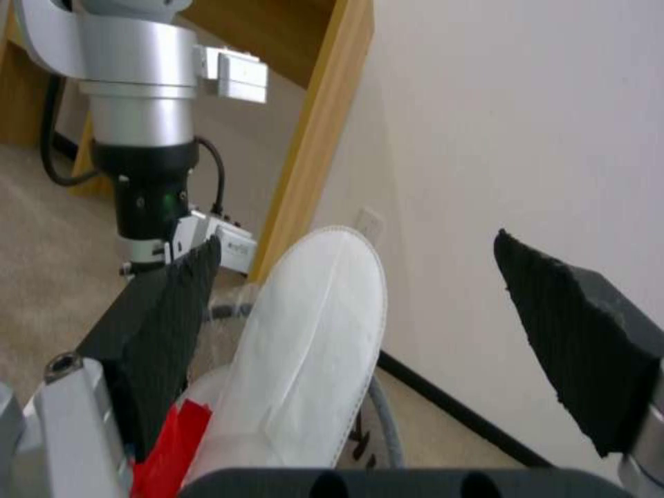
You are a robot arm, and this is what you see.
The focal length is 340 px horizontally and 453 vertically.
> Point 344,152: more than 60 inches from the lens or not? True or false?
False.
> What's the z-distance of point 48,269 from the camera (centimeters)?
74 centimeters.
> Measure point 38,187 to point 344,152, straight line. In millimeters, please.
958 millimeters.
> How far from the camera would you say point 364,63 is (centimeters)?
113 centimeters.
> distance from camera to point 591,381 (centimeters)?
8 centimeters.
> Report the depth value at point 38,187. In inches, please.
40 inches.
